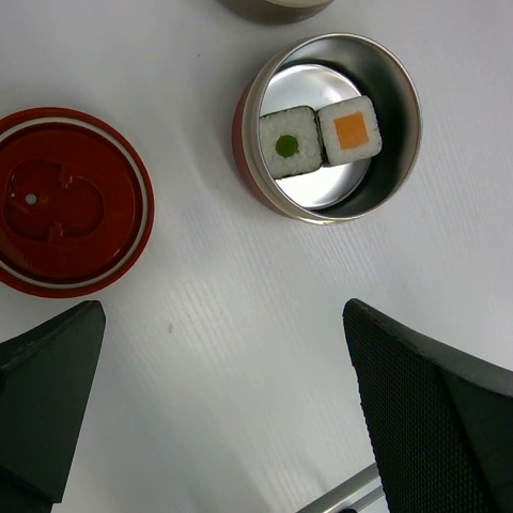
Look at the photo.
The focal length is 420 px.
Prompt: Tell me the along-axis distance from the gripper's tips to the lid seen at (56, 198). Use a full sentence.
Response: The lid seen at (56, 198) lies ahead of the gripper tips, along the gripper axis, by 11.7cm.

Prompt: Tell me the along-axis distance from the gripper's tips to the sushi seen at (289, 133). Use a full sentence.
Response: The sushi seen at (289, 133) lies ahead of the gripper tips, along the gripper axis, by 14.5cm.

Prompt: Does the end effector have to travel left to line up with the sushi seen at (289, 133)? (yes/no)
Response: No

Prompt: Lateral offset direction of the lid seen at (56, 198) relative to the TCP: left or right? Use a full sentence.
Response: The lid seen at (56, 198) lies to the gripper's left.

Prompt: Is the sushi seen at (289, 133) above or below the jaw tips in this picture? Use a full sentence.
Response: In the picture, the sushi seen at (289, 133) is above the jaw tips.

